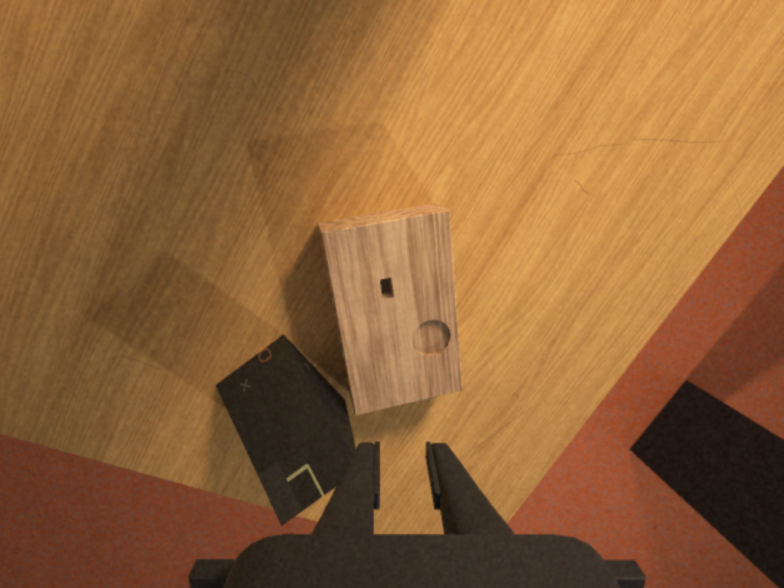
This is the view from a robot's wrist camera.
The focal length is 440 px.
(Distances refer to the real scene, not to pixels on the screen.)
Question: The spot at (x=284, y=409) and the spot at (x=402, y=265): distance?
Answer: ~11.4 centimetres.

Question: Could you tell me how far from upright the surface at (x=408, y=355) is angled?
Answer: ~89 degrees.

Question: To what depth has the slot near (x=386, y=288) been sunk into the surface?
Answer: ~1.0 centimetres.

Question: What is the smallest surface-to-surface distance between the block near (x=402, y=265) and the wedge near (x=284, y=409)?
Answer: ~0.6 centimetres.

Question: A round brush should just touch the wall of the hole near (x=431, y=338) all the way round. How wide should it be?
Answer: ~2.5 centimetres.

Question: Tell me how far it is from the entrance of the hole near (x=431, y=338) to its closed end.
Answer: ~0.3 centimetres.

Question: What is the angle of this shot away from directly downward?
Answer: ~24 degrees.

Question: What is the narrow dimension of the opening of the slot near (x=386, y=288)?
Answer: ~0.7 centimetres.

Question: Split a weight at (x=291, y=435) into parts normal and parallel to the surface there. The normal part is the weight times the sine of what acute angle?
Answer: ~44 degrees.

